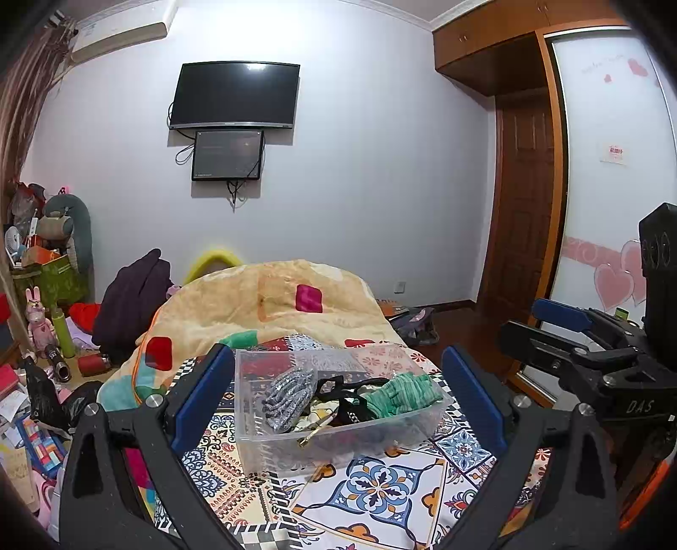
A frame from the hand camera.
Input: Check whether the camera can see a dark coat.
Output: Yep.
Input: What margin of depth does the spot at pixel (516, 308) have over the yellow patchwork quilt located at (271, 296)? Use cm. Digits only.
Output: 98.5
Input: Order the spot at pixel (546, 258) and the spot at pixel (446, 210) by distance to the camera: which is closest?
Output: spot at pixel (546, 258)
